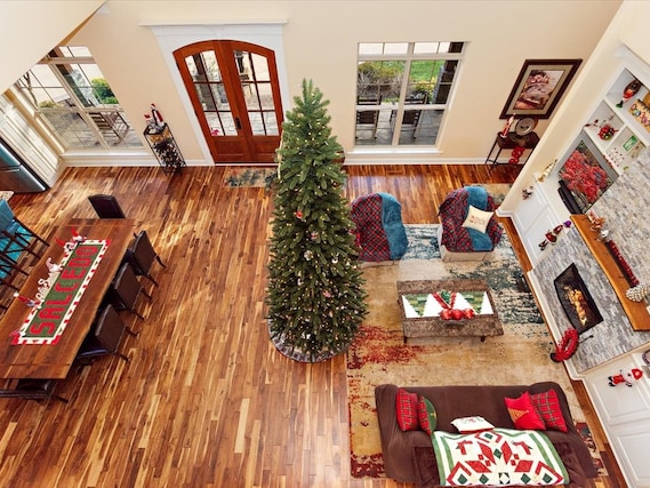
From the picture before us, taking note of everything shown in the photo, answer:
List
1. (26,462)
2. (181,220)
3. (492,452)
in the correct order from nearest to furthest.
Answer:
(492,452) < (26,462) < (181,220)

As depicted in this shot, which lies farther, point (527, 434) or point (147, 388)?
point (147, 388)

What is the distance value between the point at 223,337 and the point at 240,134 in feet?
11.1

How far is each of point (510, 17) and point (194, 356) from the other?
18.8ft

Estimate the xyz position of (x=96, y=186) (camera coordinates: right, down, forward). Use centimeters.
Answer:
(-406, -102, 615)

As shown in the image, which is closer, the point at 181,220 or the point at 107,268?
the point at 107,268

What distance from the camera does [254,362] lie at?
4104 mm

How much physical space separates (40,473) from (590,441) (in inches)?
221

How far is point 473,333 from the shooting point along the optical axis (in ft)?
12.6

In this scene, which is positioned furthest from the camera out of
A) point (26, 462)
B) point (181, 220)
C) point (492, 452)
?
point (181, 220)

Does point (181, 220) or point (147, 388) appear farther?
point (181, 220)

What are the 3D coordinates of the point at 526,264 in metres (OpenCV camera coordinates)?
(2.86, 0.29, 4.81)

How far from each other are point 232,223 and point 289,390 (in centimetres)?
276

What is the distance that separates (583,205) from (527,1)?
2540 millimetres

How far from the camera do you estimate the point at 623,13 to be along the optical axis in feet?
10.5

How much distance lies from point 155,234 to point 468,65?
5.24 m

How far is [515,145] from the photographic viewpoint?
5.54 metres

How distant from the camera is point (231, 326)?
14.4 feet

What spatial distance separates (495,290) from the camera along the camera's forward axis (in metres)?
4.55

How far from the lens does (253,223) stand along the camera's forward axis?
17.9ft

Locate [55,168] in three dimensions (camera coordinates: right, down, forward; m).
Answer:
(-4.81, -1.35, 6.17)

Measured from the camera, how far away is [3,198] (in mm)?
4917

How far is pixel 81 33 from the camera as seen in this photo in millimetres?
4508
